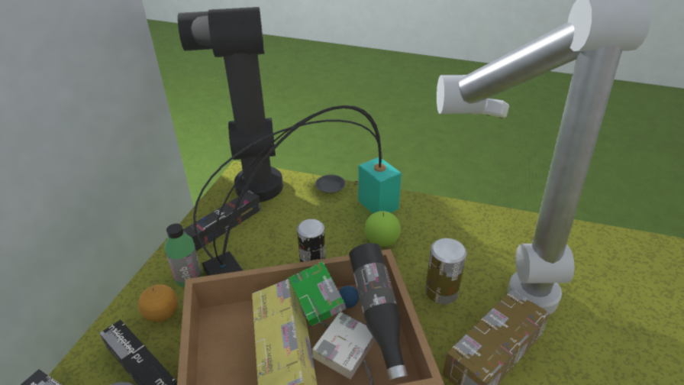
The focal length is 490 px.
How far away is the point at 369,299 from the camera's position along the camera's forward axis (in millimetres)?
822

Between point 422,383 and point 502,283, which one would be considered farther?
point 502,283

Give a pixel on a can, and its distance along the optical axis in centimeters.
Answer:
(445, 270), 89.7 centimeters

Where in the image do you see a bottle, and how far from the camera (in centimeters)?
(379, 305), 81.0 centimeters

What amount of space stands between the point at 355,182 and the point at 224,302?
484 mm

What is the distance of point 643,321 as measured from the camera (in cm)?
92.0

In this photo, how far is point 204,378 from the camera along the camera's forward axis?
0.832m

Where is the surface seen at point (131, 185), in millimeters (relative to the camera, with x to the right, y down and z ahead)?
(-539, -19, 1247)

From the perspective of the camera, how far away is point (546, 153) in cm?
261.5

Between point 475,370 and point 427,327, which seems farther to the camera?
point 427,327

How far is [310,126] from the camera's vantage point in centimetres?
286.6

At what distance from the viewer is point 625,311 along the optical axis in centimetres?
94.0

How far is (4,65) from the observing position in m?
0.861

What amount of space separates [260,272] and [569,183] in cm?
56.8

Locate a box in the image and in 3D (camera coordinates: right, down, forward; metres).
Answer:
(317, 293), at (-0.044, 0.180, 0.866)

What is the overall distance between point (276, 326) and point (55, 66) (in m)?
0.676

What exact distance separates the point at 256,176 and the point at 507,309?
25.68 inches

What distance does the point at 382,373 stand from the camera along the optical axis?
2.746 ft

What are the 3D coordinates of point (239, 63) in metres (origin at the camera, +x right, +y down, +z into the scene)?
(-0.213, -0.267, 1.010)

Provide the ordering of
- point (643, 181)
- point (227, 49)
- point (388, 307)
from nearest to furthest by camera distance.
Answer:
1. point (388, 307)
2. point (227, 49)
3. point (643, 181)
